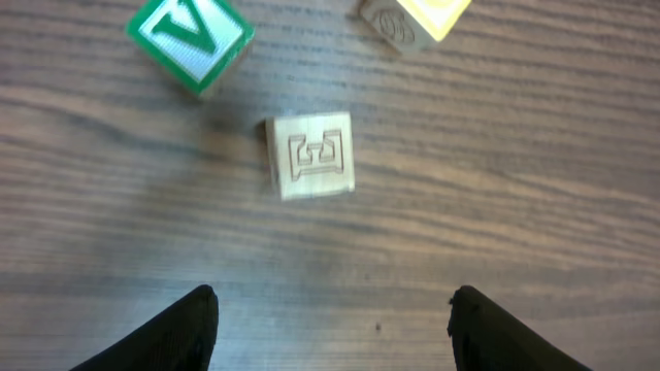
Guess how far the surface at (428, 247) is from the lens. (in centimeters) Roughly is fine. 18 cm
Between the surface at (397, 247) and the surface at (53, 314), what's the distance in centimeters? Roughly is fine. 16 cm
Tell me if the surface at (565, 332) is farther away than the surface at (53, 314). Reply YES or NO. YES
How far away does the surface at (388, 83) sit from the point where this was shot in centimeters? Roughly is fine. 16 cm
I'd like to know the distance between the surface at (196, 148) and the surface at (388, 83). (in centimeters) Roughly is fine. 9 cm
So how far away from us is the surface at (196, 148) in this picture in centimeters? Roughly is fine. 14 cm
Depth reading at the surface at (88, 256) in centimeters? Roughly is fine. 14 cm
Looking at this photo, what's the depth of the surface at (397, 247) in centimeters? Roughly is fine. 18 cm
